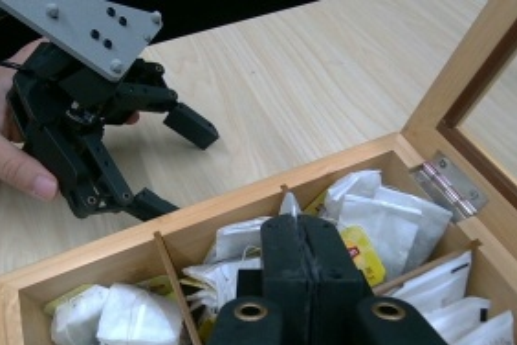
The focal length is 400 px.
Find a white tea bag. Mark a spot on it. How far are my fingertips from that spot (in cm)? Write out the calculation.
Where the fingertips would meet: pixel (291, 243), depth ≈ 11.2 cm
White tea bag: pixel (77, 314), depth ≈ 19.6 cm
Forward = object depth − fingertip depth = 19.6 − 11.2 = 8.4 cm
Right of the fingertips ≈ -9.9 cm
Down from the fingertips ≈ 4.0 cm
Distance = √(forward² + right² + down²) = √(8.4² + (-9.9)² + 4.0²) = 13.6 cm
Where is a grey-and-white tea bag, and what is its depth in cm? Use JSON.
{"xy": [437, 215], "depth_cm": 20.1}
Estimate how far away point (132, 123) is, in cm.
31.6
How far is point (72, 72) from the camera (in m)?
0.214
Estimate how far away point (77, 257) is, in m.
0.190
